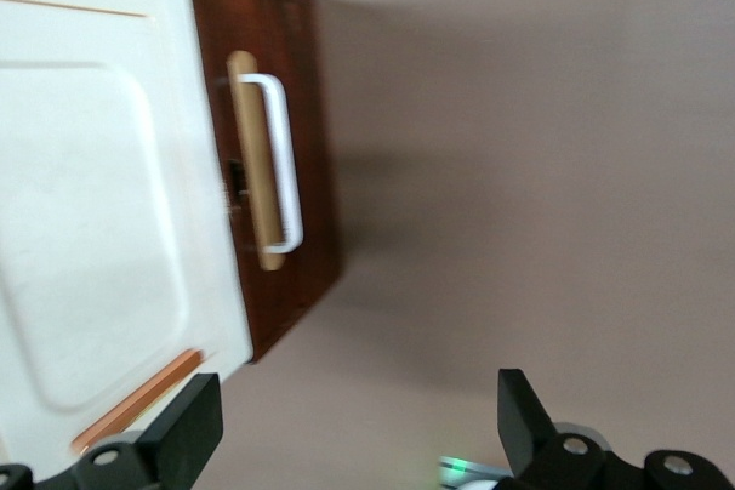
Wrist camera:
**Question:** How much more forward travel do the fingers need to be level with the small copper handle seen at (132, 399)? Round it.
**Answer:** Around 14 cm

**Question:** Determine if the small copper handle seen at (132, 399) is positioned left of the end effector. Answer yes or no.
**Answer:** Yes

